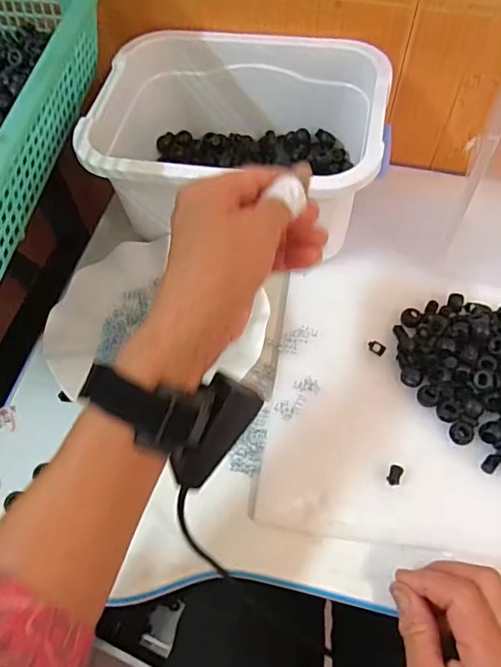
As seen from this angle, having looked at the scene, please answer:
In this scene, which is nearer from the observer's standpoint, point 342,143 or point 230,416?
point 230,416

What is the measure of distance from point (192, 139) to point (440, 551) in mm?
470

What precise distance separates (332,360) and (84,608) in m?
0.268

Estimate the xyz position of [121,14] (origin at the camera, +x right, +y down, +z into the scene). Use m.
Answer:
(-0.140, -0.345, 0.569)

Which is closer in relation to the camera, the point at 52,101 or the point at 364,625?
the point at 52,101

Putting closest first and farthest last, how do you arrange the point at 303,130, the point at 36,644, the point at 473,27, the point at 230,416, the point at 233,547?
the point at 36,644 < the point at 230,416 < the point at 233,547 < the point at 473,27 < the point at 303,130

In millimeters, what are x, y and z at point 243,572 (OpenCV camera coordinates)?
(-5, 170, 373)

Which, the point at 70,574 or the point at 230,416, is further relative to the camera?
the point at 230,416

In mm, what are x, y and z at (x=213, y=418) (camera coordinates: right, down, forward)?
(-21, 49, 305)

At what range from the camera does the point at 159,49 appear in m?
0.508

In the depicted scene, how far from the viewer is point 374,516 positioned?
393 millimetres

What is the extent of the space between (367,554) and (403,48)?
44.0 cm

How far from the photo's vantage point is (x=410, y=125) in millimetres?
549

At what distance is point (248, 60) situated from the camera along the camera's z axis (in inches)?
20.42

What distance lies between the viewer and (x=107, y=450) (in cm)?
25.8

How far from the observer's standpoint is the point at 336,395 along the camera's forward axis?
1.414 feet

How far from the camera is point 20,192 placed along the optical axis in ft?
1.238

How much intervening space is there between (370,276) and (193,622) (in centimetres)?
35.2

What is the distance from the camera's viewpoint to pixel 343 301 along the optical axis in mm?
483

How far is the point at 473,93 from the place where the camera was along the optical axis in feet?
1.649

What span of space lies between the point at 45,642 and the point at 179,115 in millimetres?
496

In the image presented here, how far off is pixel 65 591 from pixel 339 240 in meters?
0.374

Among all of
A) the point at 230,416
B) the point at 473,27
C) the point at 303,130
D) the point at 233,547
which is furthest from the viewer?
the point at 303,130
